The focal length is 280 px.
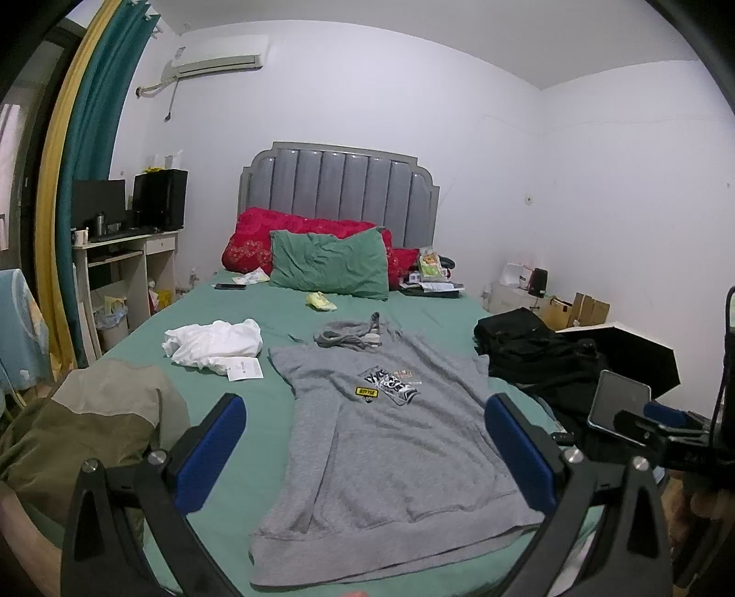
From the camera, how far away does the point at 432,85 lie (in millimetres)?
1685

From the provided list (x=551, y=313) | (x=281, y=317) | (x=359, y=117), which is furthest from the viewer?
(x=551, y=313)

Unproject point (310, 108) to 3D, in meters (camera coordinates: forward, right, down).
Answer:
(1.642, -0.402, -1.494)

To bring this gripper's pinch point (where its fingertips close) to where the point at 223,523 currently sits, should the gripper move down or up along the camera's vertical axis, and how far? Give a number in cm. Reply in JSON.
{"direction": "down", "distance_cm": 25.4}

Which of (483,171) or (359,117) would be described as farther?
(483,171)

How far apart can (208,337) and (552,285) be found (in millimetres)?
2793

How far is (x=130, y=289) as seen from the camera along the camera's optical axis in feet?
4.567

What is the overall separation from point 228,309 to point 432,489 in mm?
933

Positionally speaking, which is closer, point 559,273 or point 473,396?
point 473,396

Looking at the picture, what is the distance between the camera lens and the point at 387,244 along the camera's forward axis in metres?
1.625

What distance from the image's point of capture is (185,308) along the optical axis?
0.937 meters

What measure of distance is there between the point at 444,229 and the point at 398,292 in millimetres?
960

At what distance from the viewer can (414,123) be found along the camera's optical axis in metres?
1.794

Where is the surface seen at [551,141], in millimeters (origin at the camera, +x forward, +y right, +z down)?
(1966, 1852, -1704)

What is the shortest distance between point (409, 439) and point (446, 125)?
2263 mm

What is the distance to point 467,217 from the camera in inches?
83.88

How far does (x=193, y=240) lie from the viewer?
1.809m

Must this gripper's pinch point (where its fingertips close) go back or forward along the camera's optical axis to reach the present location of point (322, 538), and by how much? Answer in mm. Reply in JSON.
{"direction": "forward", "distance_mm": 151}

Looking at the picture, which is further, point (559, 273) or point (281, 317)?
point (559, 273)

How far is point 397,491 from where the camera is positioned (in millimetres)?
374

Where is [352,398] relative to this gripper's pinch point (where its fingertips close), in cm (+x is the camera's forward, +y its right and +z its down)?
(45.0, -2.7, 14.9)

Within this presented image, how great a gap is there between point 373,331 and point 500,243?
6.258 feet

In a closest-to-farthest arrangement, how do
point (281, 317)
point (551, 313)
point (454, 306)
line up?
point (281, 317)
point (454, 306)
point (551, 313)

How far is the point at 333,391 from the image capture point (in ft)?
1.939

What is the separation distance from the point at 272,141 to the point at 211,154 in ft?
1.585

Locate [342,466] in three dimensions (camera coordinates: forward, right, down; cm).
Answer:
(41.6, -3.8, 25.4)

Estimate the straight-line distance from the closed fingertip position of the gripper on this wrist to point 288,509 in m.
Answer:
0.327
